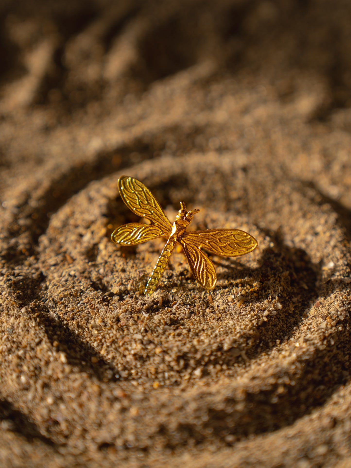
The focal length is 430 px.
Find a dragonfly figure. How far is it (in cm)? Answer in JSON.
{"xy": [177, 234], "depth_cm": 8.7}
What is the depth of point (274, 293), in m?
0.086
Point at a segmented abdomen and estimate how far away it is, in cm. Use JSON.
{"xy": [159, 267], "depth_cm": 8.5}
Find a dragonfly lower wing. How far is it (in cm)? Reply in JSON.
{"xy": [136, 233], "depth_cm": 8.8}
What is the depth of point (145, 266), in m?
0.091
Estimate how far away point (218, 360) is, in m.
0.078
